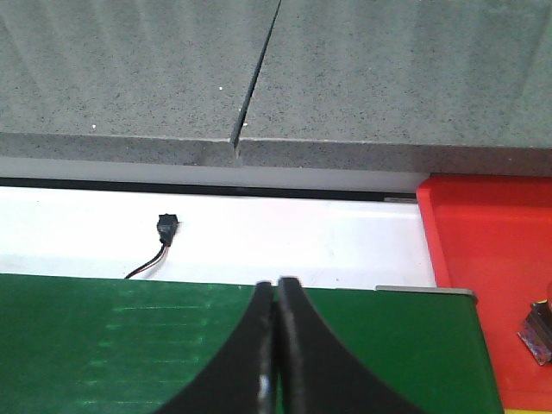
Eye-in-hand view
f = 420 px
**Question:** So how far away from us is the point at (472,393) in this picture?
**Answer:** 28.9 cm

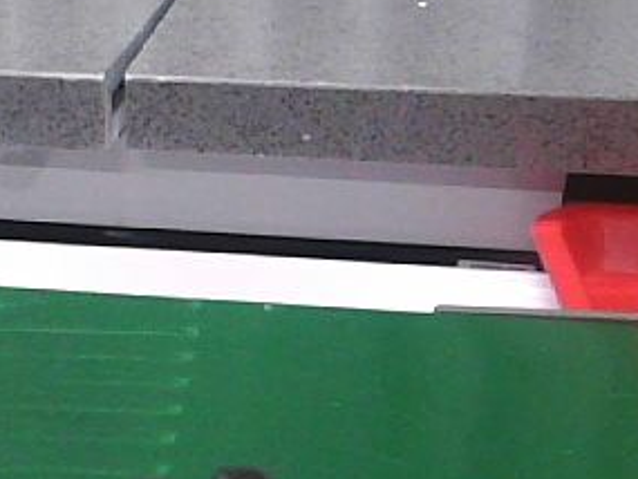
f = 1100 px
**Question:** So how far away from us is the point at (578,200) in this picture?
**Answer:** 56.2 cm

